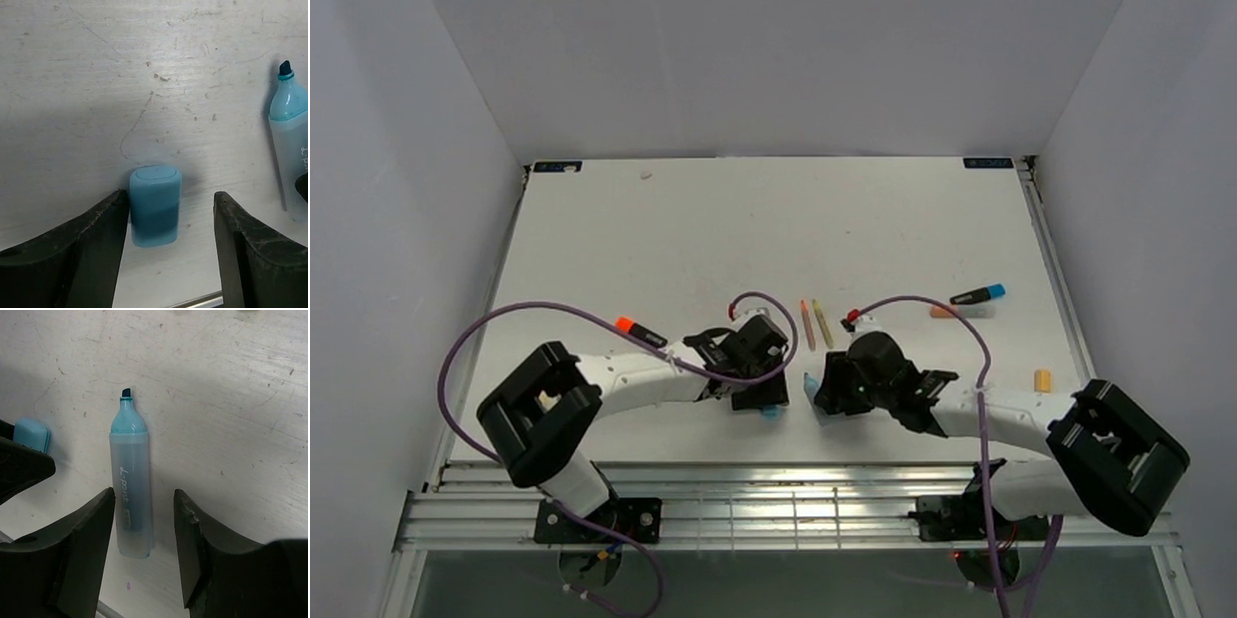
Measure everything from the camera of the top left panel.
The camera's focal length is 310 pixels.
Q: From fingertips to the teal cap located at x=155, y=215, what's the distance? [mm]
A: Roughly 14 mm
